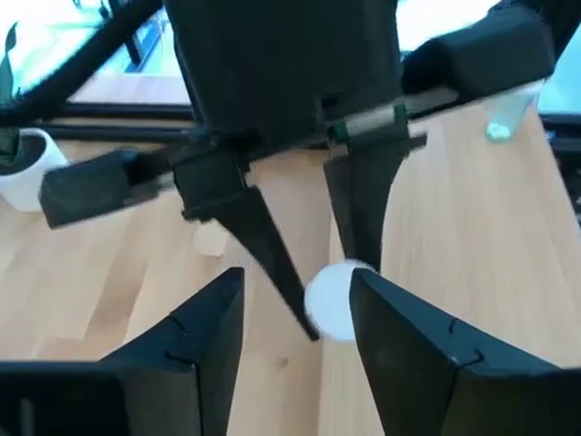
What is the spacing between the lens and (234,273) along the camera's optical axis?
0.328ft

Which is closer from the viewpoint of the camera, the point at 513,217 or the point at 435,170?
the point at 513,217

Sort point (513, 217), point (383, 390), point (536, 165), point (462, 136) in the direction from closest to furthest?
point (383, 390)
point (513, 217)
point (536, 165)
point (462, 136)

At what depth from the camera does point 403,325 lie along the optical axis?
0.075 meters

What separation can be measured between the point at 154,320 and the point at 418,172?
326mm

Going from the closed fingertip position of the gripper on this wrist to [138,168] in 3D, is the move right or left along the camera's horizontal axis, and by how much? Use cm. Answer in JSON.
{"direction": "left", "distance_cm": 5.9}

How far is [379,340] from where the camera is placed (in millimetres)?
86

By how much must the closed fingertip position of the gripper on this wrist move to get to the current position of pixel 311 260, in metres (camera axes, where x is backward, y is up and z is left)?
(-0.374, -0.033, -0.023)

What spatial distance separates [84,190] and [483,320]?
0.899ft

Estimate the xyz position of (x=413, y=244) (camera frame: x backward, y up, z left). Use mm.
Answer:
(-325, -21, -99)

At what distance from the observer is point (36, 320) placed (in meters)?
0.445

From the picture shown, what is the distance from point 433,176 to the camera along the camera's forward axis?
36.5 cm

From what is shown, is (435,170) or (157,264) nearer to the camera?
(435,170)

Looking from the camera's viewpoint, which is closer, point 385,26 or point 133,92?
point 385,26

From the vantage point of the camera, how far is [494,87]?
0.466 ft

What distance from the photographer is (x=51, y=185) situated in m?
0.131

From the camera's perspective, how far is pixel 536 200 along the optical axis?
34.5cm

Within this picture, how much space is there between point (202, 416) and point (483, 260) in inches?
11.84

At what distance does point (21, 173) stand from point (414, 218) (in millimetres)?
484

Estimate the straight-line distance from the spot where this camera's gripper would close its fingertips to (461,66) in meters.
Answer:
0.097

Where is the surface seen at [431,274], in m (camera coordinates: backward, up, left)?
(-0.309, -0.043, -0.108)

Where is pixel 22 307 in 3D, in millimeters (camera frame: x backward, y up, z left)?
(-454, -109, 329)

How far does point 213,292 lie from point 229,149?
71 millimetres

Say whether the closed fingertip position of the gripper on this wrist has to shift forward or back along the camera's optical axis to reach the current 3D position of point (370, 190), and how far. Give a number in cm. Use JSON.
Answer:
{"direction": "forward", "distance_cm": 4.5}

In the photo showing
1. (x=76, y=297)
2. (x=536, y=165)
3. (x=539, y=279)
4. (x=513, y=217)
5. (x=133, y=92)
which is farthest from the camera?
(x=133, y=92)

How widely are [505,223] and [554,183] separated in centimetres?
6.7

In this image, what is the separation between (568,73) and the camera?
6.456 feet
